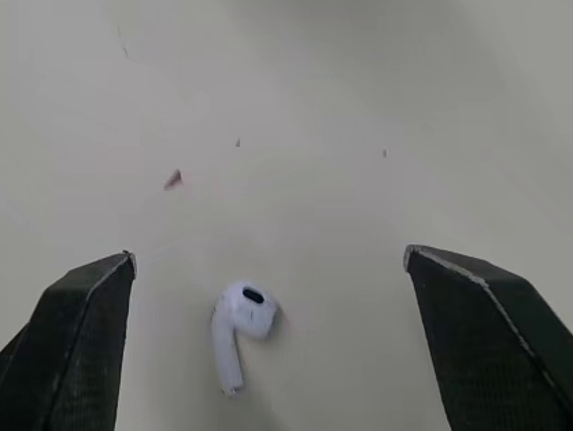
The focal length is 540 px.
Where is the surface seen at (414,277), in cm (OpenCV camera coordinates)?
(2.4, 1.2, 10.5)

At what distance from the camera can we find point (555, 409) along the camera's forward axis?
0.208 feet

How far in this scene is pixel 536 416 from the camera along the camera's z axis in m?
0.066

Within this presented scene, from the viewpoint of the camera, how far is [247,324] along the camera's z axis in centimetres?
13.0

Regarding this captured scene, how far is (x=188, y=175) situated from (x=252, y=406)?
2.45 inches

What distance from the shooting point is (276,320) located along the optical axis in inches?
5.33

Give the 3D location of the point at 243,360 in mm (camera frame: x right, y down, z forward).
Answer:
(-11, 36, 132)

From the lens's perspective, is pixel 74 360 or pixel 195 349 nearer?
pixel 74 360

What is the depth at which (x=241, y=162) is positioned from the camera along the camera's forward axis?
14.8cm

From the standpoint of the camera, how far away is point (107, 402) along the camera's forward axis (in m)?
0.079

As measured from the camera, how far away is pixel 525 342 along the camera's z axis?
2.69 inches

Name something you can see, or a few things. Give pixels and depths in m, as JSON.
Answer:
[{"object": "single white earbud", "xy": [246, 313], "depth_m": 0.131}]

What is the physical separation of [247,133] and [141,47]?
0.139ft

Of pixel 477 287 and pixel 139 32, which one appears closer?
pixel 477 287

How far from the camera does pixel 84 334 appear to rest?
69 mm

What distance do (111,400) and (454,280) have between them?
57 millimetres

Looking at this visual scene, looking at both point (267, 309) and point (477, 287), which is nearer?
point (477, 287)

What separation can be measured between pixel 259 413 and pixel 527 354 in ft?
0.256
